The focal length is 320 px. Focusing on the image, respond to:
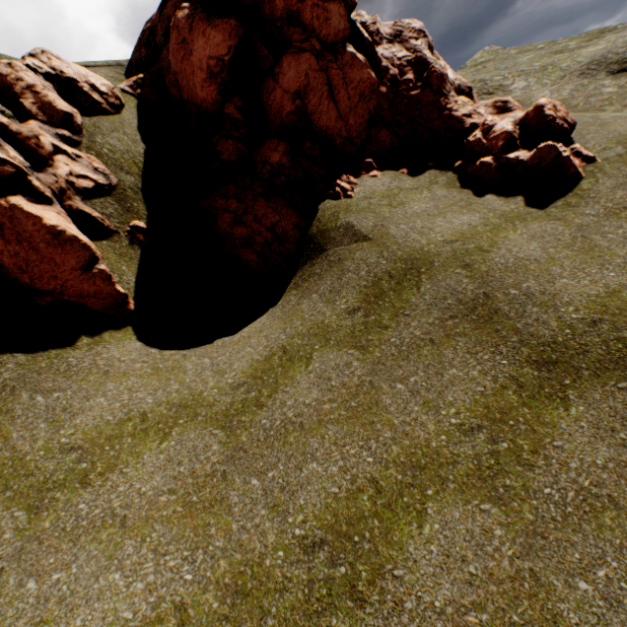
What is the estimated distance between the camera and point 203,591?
14.0 feet

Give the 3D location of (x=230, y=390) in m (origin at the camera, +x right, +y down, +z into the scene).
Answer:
(-1.74, 1.62, 6.59)

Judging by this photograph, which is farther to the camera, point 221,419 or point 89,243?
point 89,243

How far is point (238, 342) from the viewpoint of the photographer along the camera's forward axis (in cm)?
793

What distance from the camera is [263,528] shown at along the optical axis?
15.4 feet

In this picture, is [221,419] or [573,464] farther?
[221,419]

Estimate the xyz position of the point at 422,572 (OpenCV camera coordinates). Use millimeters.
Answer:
(1408, 3340, 4069)

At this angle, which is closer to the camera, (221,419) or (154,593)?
(154,593)

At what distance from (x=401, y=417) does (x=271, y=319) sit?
163 inches

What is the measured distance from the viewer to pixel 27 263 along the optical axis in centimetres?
712

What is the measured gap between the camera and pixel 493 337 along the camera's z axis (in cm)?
601

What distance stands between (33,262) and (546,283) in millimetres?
11074

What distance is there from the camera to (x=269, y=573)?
4.34 metres

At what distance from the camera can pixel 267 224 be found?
31.4ft

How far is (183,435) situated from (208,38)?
11.2 metres

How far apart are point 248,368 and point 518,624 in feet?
18.1

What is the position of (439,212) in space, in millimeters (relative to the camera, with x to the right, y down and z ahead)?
(3575, -2868, 8960)

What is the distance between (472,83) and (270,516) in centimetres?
4001

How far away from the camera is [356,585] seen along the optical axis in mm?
4100

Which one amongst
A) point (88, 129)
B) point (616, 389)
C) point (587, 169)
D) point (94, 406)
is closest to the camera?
point (616, 389)

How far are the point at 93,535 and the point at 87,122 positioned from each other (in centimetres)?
1097

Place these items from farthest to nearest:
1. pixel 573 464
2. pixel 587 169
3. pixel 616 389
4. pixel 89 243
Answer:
1. pixel 587 169
2. pixel 89 243
3. pixel 616 389
4. pixel 573 464

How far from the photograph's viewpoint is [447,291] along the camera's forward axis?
6.79 meters
